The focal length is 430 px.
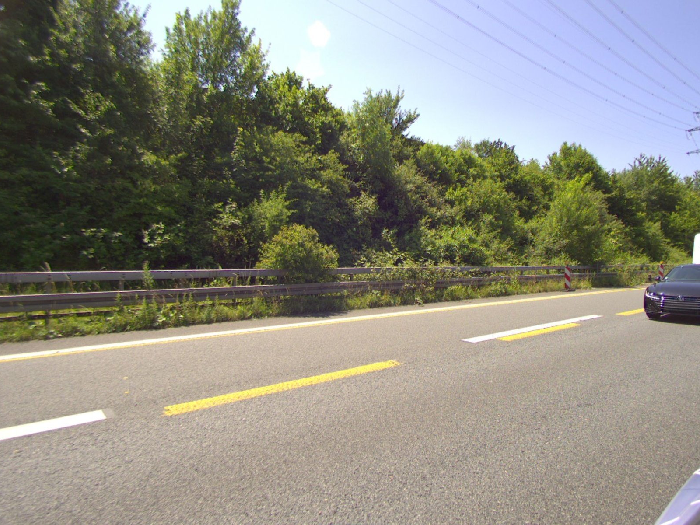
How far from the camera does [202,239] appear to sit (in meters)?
14.1

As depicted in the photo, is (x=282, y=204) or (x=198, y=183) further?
(x=198, y=183)

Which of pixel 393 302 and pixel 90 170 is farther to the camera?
pixel 90 170

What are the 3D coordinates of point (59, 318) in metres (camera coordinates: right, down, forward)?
(-5.83, 1.08, 8.89)

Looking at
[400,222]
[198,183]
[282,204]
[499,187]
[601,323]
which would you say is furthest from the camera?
[499,187]

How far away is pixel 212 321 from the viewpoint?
1025 centimetres

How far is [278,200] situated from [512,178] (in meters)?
21.0

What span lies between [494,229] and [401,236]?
290 inches

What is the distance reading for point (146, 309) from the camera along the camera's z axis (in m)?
9.47

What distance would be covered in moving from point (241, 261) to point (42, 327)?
22.7ft

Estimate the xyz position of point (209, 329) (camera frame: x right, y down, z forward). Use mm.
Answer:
(-2956, 1345, 9223)

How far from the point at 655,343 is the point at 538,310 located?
491 centimetres

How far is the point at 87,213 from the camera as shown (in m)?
13.9

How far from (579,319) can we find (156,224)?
1224cm

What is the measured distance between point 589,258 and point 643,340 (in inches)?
831

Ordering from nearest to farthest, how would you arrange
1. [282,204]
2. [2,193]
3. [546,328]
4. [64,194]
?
[546,328] → [2,193] → [64,194] → [282,204]

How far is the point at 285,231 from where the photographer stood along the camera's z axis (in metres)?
12.8

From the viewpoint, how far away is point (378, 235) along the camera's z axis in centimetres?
1917

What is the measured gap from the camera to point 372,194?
20419 mm

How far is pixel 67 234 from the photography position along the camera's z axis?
38.8ft

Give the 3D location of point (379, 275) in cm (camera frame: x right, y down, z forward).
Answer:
(99, 41, 1428)

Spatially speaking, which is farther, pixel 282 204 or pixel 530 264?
pixel 530 264

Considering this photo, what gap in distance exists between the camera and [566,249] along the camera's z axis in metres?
26.9
